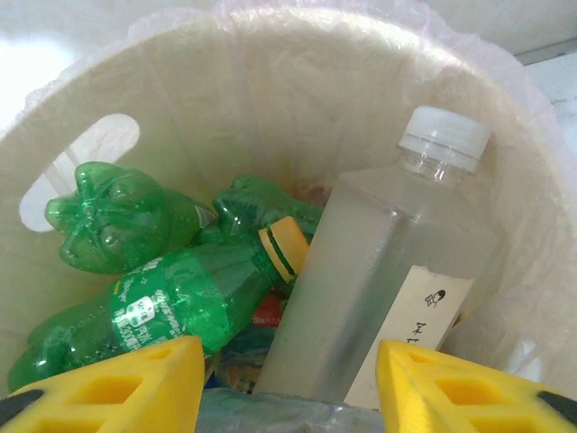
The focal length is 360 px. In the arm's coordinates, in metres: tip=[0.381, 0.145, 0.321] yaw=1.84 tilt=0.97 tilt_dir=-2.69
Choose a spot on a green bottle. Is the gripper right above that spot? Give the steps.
Green bottle: at (170, 302)
Spot straight below the gripper: (319, 374)
Offset right in the picture ≈ -0.066 m
Offset up in the picture ≈ 0.032 m
Picture right, in the arm's axes = (cos(yaw), sin(yaw)) = (cos(1.84), sin(1.84)) = (-0.266, 0.964)
Picture up, in the arm's axes = (-sin(yaw), cos(yaw)) = (-0.964, -0.266)
Move = offset right × picture right + offset up × picture up = -0.066 × (-0.266, 0.964) + 0.032 × (-0.964, -0.266) = (-0.013, -0.072) m
Goal = tip + move = (0.381, 0.145) + (-0.013, -0.072) = (0.368, 0.073) m
Distance to move = √((-0.013)² + (-0.072)²) = 0.073 m
Lined up (within 0.02 m)? 0.073 ≥ 0.02, so no
